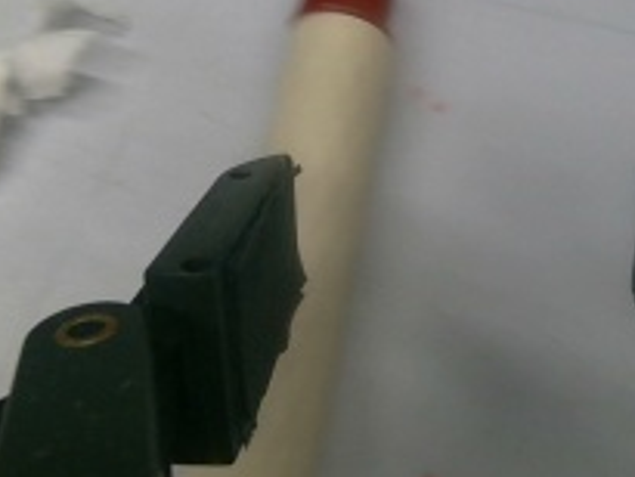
Quick one: depth of the spot at pixel x=308, y=215?
about 136 mm
How much distance separates the camera from the spot at pixel x=85, y=202?
about 154 mm
Is the spot at pixel x=218, y=63 farther from the camera than the spot at pixel x=546, y=472? Return a boolean.
true
At what distance from the camera does the spot at pixel x=537, y=175 appear?
about 144 mm
What is the direct line distance between the spot at pixel x=537, y=175 and the spot at pixel x=339, y=435?
about 69 mm
